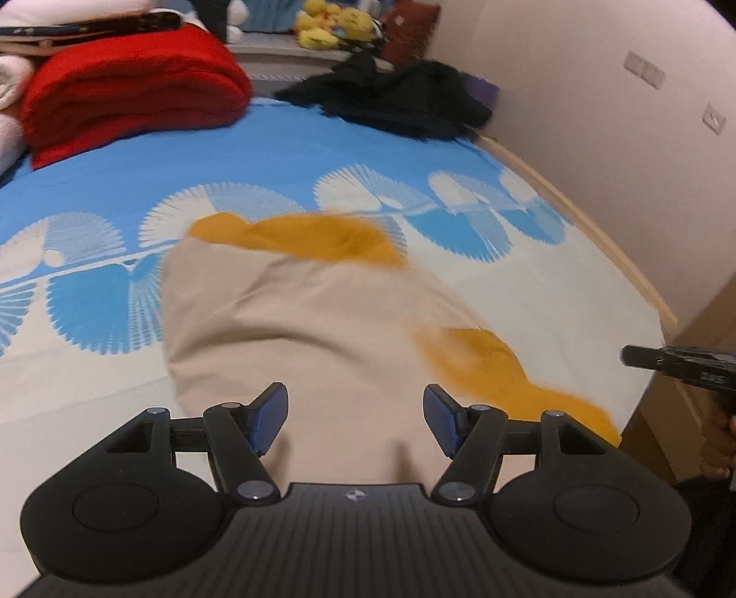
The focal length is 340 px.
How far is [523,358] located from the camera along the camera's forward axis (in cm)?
43.9

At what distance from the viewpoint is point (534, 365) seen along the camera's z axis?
1.432 feet

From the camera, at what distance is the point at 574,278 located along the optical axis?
2.125 feet

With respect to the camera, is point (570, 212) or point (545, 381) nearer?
point (545, 381)

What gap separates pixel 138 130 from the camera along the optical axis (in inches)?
22.35

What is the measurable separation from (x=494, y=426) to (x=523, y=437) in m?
0.011

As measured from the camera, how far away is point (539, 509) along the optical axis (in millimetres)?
50

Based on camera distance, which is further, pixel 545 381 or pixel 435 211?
pixel 435 211

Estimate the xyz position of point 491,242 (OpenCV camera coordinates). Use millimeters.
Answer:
(259, -127, 631)

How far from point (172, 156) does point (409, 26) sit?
1239mm

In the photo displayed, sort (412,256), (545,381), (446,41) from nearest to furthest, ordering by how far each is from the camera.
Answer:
1. (545,381)
2. (412,256)
3. (446,41)

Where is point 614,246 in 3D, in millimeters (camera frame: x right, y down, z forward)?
(739, -176, 784)

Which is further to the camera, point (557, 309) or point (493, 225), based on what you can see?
point (493, 225)

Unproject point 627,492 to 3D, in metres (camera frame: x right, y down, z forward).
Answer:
(0.054, 0.038, 0.046)

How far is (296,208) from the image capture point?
1.753 feet

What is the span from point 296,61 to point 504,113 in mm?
929

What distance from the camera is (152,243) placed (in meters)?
0.404

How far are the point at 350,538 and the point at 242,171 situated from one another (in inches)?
25.08

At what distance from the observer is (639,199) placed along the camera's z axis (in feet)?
3.011

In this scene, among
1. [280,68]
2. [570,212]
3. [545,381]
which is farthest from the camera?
[280,68]

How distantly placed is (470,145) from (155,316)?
41.57 inches

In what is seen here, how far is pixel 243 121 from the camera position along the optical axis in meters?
0.727

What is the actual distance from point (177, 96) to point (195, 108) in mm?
57
